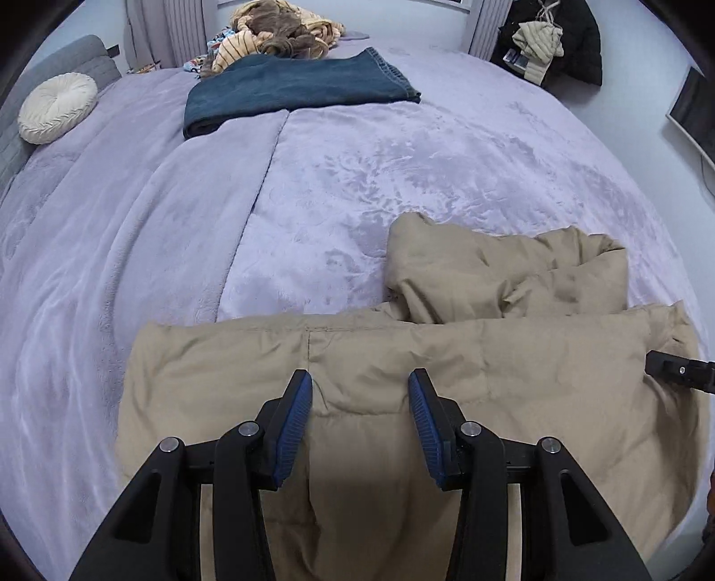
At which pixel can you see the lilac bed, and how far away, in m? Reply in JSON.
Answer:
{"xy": [358, 178], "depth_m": 0.288}

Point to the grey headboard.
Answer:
(86, 55)

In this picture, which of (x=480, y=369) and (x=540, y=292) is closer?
(x=480, y=369)

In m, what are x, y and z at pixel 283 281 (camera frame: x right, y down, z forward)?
(-0.062, -0.019, 0.218)

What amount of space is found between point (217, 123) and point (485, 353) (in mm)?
474

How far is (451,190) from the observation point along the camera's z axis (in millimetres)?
281

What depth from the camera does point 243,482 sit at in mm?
52

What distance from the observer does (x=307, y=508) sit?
9.3 cm

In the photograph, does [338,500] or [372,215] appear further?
[372,215]

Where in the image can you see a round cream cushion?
(55, 107)

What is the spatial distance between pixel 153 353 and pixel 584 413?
0.234 m

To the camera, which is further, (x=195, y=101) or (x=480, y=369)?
(x=195, y=101)

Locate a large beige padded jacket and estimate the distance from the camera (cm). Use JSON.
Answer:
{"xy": [447, 372], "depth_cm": 12.1}

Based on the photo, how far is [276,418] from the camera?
8.2cm

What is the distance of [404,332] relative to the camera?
0.134m

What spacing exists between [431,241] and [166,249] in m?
0.234

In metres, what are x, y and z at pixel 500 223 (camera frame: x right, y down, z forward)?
(0.150, -0.087, 0.259)

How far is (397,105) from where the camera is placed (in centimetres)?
39.2

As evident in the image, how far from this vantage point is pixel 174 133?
315 millimetres

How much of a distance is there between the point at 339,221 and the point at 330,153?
122mm

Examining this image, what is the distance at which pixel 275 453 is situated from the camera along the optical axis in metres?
0.068
